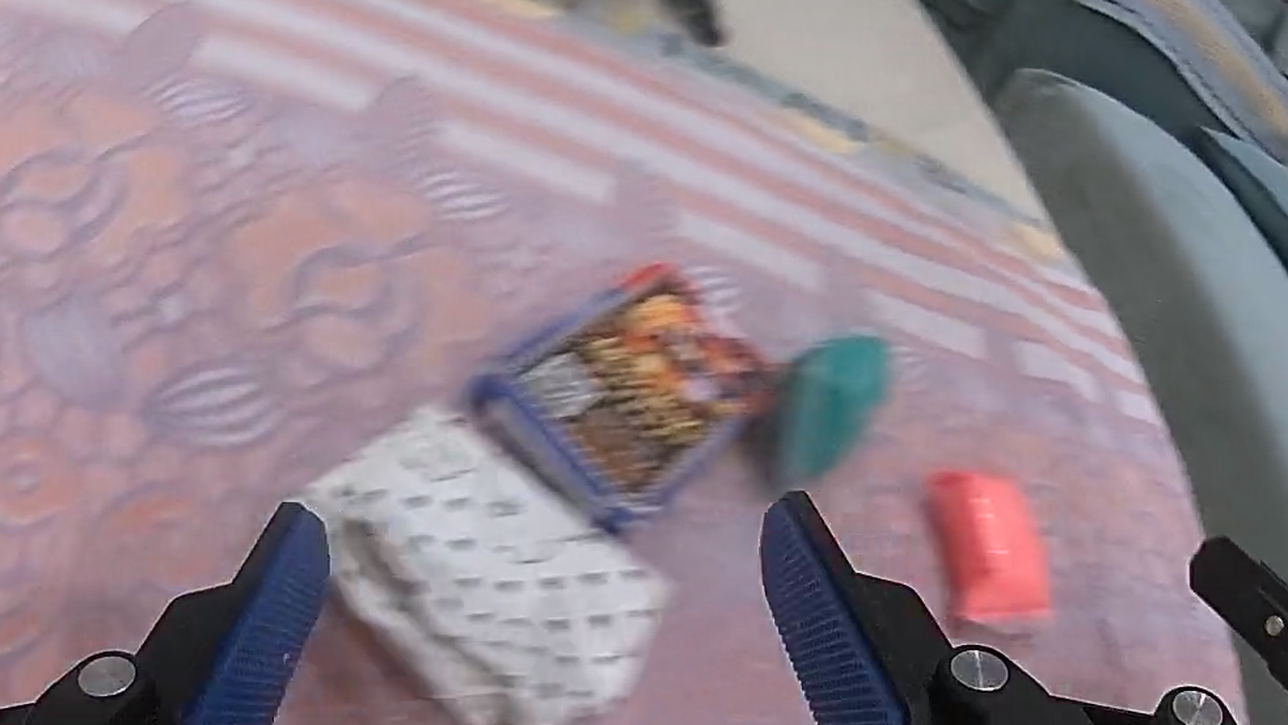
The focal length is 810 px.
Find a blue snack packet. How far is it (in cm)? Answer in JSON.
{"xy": [612, 401], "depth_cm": 22.6}
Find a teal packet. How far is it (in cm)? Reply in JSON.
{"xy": [832, 401], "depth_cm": 23.5}
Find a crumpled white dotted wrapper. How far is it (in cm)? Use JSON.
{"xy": [494, 580], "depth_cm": 19.0}
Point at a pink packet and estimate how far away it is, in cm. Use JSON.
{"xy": [987, 544], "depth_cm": 24.6}
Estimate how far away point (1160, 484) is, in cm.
35.6
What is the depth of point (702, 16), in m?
0.471
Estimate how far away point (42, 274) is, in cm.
19.4
